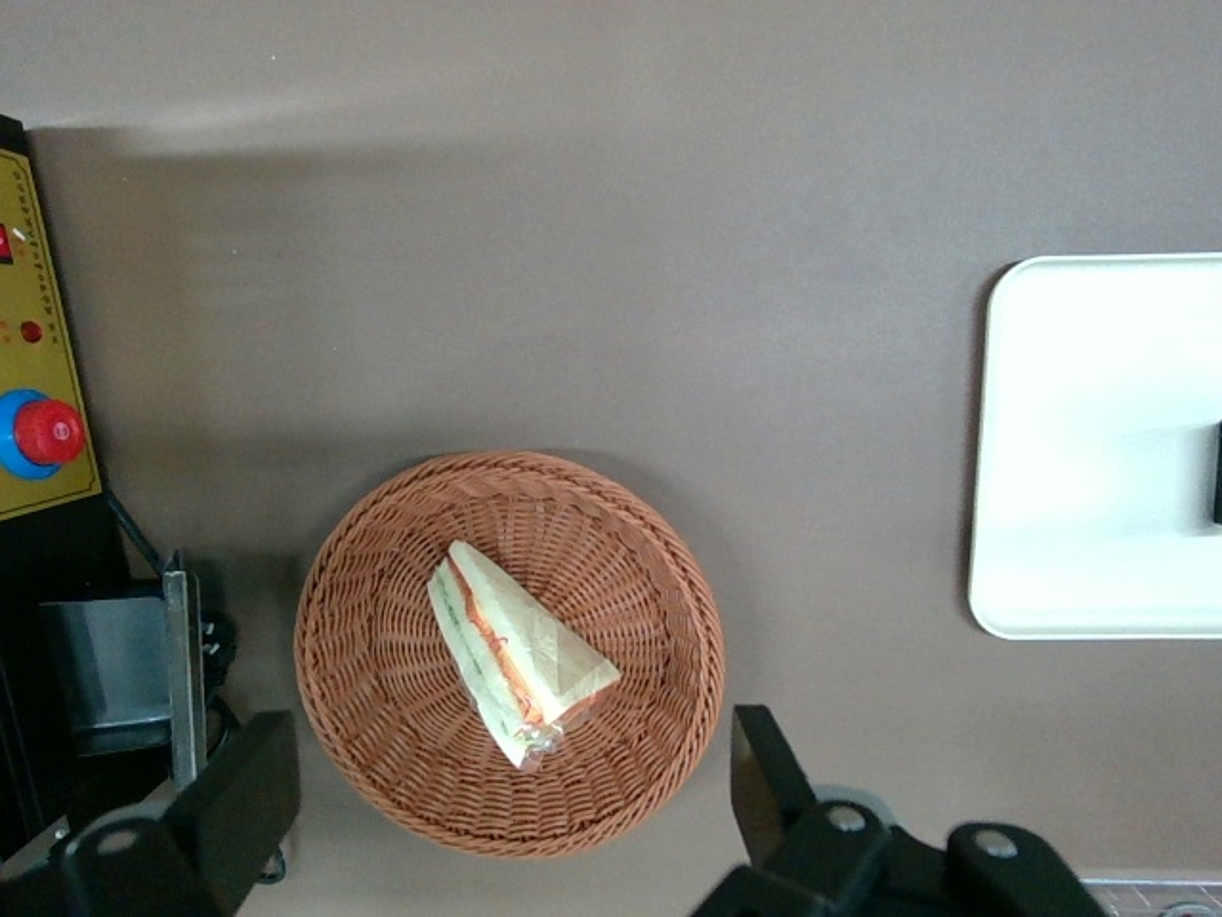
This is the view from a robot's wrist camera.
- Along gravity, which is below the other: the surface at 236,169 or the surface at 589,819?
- The surface at 236,169.
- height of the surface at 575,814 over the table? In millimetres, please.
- ~42 mm.
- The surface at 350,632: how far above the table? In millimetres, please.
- ~26 mm.
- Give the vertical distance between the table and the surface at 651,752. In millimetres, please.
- ~33 mm.
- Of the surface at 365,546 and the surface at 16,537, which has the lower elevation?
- The surface at 365,546.
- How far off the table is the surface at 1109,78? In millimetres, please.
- ~0 mm.
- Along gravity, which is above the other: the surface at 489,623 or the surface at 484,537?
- The surface at 489,623.
